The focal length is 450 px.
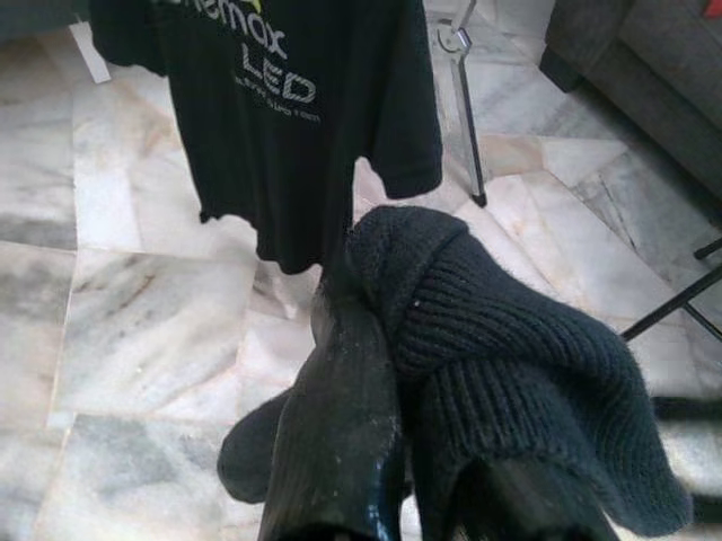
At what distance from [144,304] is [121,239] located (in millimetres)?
157

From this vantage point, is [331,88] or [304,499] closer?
[304,499]

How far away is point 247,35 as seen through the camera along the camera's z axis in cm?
44.3

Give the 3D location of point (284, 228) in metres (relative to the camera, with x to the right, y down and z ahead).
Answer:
(-0.111, -0.070, 0.663)

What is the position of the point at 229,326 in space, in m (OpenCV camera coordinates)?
(-0.250, 0.096, 0.864)

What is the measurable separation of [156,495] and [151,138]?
2.466 ft

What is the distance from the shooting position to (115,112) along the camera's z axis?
105.3 centimetres

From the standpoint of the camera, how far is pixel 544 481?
0.225ft

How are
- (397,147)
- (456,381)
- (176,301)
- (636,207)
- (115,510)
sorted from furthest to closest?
(636,207) > (176,301) > (115,510) > (397,147) > (456,381)

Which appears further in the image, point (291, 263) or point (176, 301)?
point (176, 301)

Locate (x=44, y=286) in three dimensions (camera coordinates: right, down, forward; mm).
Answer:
(-596, 19, 850)

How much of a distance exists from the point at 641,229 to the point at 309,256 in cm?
87.7

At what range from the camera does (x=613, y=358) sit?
2.53 inches

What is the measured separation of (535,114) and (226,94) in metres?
0.998

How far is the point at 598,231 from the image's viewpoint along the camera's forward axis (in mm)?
1098

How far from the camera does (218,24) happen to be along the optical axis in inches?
17.67

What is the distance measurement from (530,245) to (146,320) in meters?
0.834

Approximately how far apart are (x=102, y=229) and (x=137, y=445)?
0.440 m

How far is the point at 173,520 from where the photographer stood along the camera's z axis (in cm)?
71.2

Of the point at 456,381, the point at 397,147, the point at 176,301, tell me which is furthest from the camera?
the point at 176,301

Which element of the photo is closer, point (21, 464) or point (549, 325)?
point (549, 325)

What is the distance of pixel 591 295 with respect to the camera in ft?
3.310

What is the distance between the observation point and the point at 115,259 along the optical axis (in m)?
0.892
